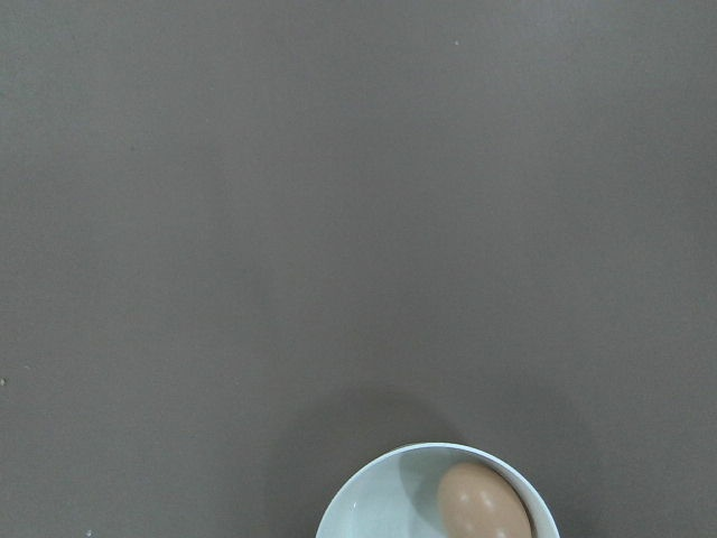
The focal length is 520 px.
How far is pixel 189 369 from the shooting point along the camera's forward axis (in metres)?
0.303

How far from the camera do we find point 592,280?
301mm

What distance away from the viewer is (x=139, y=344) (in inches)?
12.01

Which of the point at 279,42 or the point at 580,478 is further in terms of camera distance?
the point at 279,42

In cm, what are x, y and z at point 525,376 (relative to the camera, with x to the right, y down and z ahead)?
(9.6, 6.0, 29.8)

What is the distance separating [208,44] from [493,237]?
0.207 meters

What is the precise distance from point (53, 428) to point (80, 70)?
215 millimetres

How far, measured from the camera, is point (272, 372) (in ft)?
0.991

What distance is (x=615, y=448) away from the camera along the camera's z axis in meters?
0.295

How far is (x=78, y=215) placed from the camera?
0.311 meters

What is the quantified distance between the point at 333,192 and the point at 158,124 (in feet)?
0.371

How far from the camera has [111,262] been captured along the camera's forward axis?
30.9 centimetres

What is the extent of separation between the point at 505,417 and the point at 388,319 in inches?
3.41

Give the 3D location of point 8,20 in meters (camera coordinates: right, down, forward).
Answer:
(-0.217, -0.156, 0.320)

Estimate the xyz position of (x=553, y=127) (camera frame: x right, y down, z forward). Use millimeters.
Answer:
(115, -86, 308)

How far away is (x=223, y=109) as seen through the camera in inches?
12.32

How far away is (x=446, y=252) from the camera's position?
0.304 meters

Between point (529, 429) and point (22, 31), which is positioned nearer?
point (529, 429)

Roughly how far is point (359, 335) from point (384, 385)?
3.2cm

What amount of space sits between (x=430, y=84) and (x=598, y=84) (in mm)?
100

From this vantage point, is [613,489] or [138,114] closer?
[613,489]
